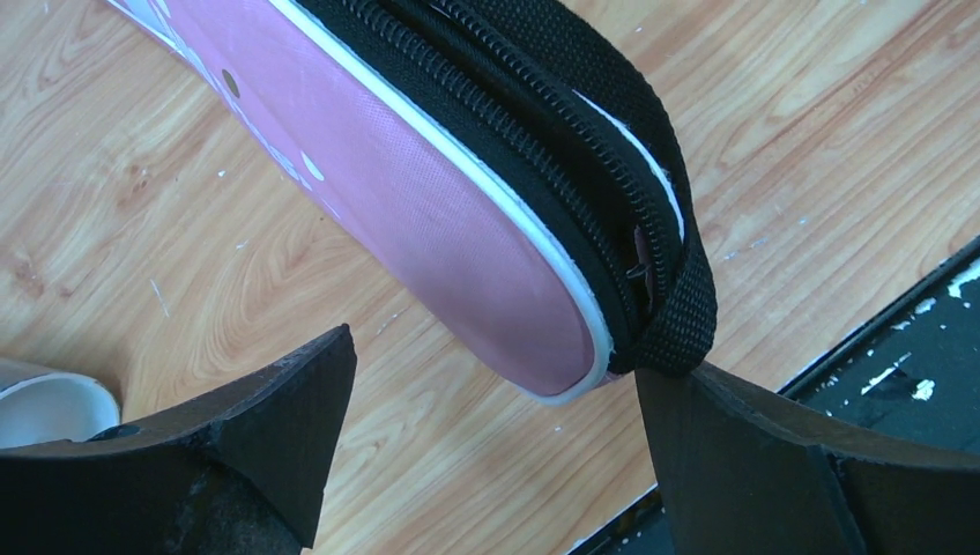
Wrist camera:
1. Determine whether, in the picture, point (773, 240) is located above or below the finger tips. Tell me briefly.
In the picture, point (773, 240) is above the finger tips.
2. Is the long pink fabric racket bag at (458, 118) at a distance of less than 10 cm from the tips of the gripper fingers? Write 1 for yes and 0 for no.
1
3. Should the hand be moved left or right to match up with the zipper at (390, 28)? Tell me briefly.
left
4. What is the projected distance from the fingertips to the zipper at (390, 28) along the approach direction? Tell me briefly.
The zipper at (390, 28) is 1.1 cm ahead.
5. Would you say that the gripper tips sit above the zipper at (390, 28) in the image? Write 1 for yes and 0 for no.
0.
